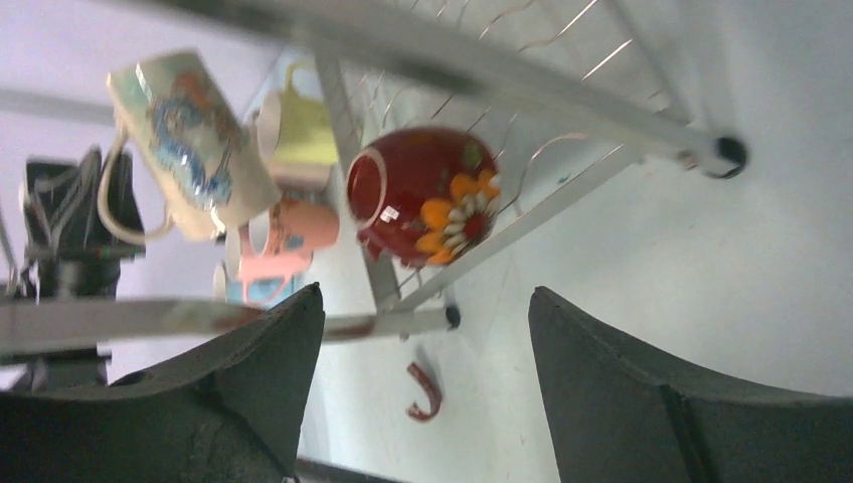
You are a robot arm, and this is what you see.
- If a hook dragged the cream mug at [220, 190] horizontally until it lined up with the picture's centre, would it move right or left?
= right
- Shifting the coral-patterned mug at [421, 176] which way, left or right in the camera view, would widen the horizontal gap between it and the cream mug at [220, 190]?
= right
